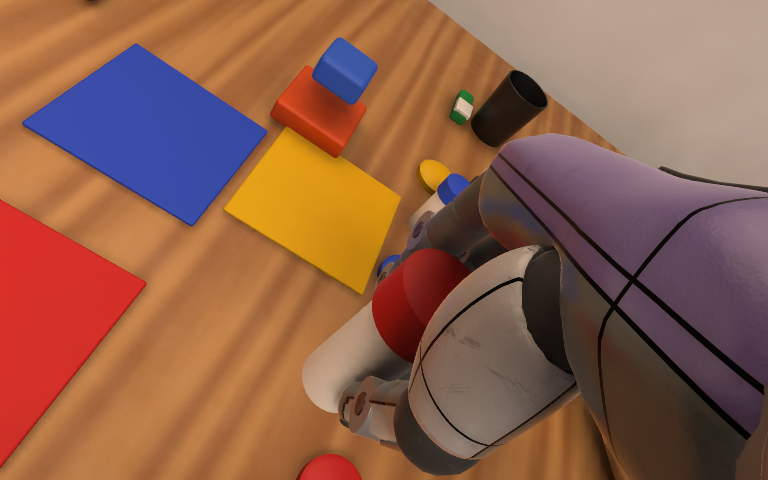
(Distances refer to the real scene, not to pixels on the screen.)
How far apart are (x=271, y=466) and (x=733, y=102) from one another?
3.167ft

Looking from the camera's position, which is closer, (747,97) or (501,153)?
(501,153)

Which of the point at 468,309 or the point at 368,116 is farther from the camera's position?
the point at 368,116

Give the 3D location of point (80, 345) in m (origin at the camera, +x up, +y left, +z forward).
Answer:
(-0.065, 0.188, 0.318)

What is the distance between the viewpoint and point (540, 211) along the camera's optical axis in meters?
0.10

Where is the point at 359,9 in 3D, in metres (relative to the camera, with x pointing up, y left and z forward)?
(0.320, 0.034, 0.713)

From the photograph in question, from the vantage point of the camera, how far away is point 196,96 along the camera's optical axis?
1.548 ft

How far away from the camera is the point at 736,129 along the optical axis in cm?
92.7

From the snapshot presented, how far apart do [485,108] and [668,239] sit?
25.36 inches

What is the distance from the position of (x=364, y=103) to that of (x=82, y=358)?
40.7 cm

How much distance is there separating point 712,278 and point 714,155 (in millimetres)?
1096

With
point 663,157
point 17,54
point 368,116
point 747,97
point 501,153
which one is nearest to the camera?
point 501,153

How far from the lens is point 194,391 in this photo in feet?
1.12

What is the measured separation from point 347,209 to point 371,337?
1.135ft

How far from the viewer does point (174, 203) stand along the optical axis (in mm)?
403

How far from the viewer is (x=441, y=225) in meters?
0.16

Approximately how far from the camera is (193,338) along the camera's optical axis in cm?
36.0

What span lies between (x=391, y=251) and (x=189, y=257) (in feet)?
0.63

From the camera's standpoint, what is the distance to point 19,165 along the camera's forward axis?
360 millimetres

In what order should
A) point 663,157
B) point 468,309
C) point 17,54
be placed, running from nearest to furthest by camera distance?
1. point 468,309
2. point 17,54
3. point 663,157

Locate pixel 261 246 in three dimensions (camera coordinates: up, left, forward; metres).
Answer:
(-0.005, 0.102, 0.429)

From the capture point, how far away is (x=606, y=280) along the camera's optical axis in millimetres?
71

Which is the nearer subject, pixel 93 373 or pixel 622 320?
pixel 622 320
